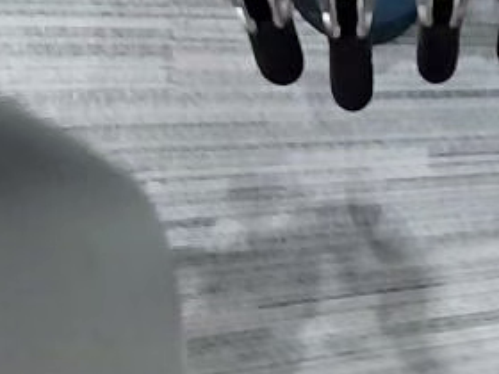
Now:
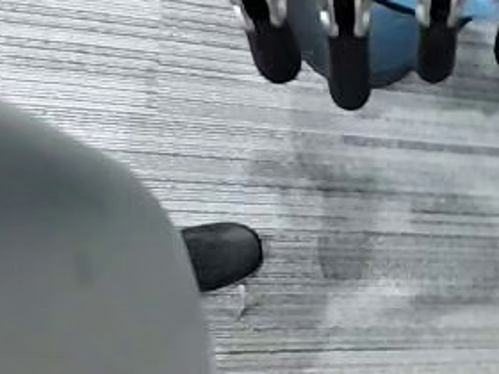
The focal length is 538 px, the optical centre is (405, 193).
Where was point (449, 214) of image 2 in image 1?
[465, 155]
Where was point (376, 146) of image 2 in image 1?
[388, 98]
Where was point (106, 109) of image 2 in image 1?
[128, 87]
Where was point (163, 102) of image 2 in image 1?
[182, 76]
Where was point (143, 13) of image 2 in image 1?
out of view
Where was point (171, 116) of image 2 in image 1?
[192, 88]
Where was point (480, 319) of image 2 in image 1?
out of view
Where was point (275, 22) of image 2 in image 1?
on the gripper
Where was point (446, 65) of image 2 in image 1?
on the gripper
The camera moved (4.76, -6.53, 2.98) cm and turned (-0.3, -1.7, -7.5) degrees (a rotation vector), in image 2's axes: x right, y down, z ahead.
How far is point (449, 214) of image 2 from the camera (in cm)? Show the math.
Same point in image 1: (465, 155)
Lens distortion: small
With the camera's turn undone = (465, 155) rotated by (0.3, 1.7, 7.5) degrees = (486, 161)
Parallax in y = 161 - 214 = -53 px
Pixels from centre = 161 - 193 = -32 px
Depth = (focal length · move down - pixels from centre · move ahead) / parallax = (538 · (-6.53) - (-32) · 2.98) / (-53) = (-3513.14 - (-95.36)) / (-53) = -3417.78 / (-53) = 64.5 cm
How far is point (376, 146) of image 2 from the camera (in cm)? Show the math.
Same point in image 1: (388, 98)
Lens distortion: small
With the camera's turn undone = (388, 98) rotated by (0.3, 1.7, 7.5) degrees = (417, 95)
Parallax in y = 95 - 146 = -51 px
Pixels from centre = 95 - 193 = -98 px
Depth = (focal length · move down - pixels from centre · move ahead) / parallax = (538 · (-6.53) - (-98) · 2.98) / (-51) = (-3513.14 - (-292.04)) / (-51) = -3221.1 / (-51) = 63.2 cm
